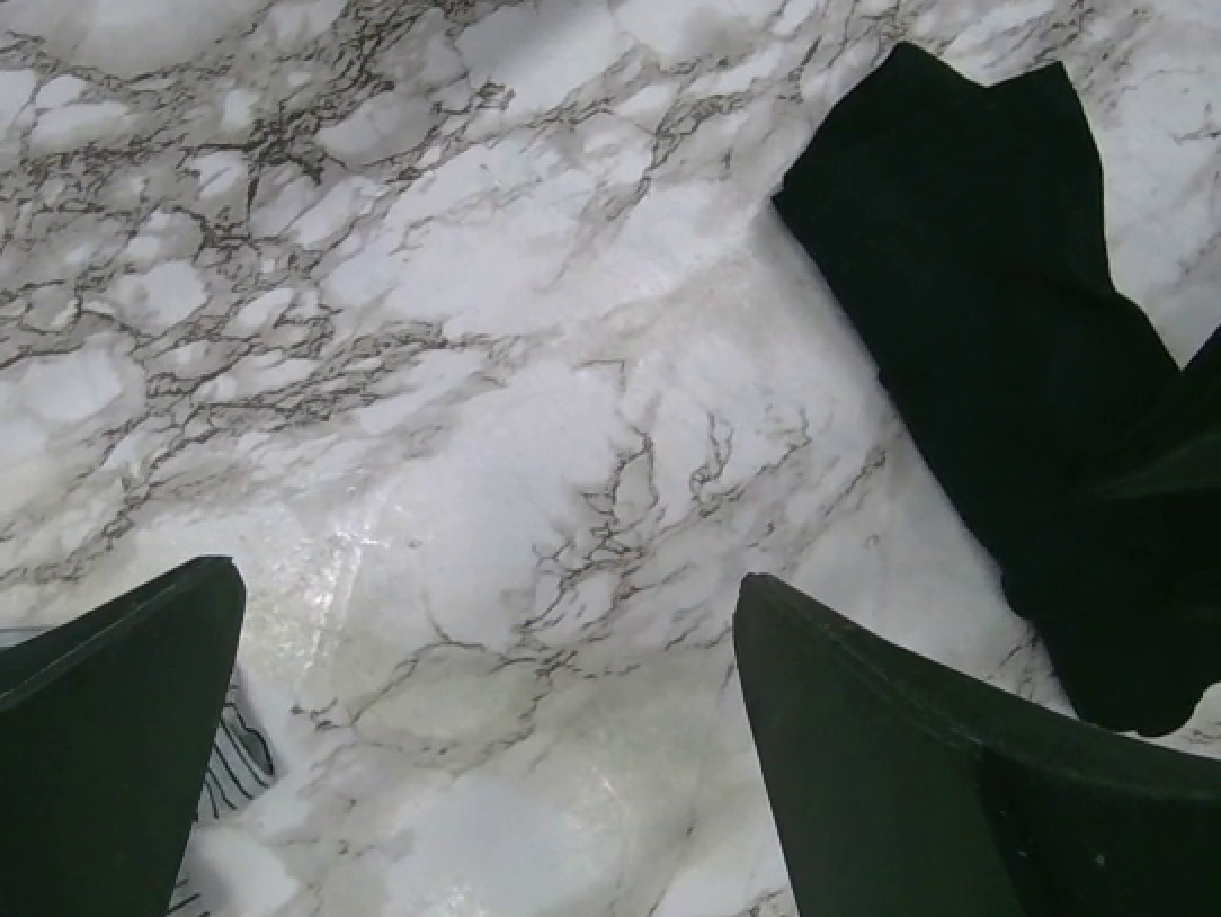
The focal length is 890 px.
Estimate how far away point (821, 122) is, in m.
0.315
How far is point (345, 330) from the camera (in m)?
0.299
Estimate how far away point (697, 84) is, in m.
0.314
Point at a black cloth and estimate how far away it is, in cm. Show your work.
Location: (942, 194)
Opposite edges: (922, 454), (1147, 321)
Size in the image = √((1147 - 922)² + (454 - 321)²) = 261 px
Physical size ≈ 8.0 cm
Depth = focal length · physical size / size in the image = 890 · 8.0 / 261 = 27.3 cm
